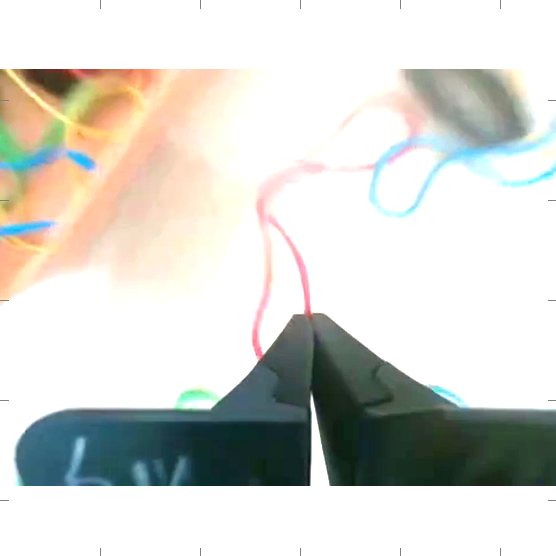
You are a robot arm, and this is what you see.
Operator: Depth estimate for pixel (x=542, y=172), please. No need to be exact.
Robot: Approx. 0.17m.
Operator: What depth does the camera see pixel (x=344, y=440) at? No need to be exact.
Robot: Approx. 0.07m.
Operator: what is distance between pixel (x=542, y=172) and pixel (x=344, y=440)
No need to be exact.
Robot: Approx. 0.17m.
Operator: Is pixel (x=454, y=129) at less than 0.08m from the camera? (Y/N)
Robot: N.
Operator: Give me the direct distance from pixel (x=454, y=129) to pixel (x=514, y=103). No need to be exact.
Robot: Approx. 0.02m.
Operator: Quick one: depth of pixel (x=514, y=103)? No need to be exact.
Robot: Approx. 0.15m.
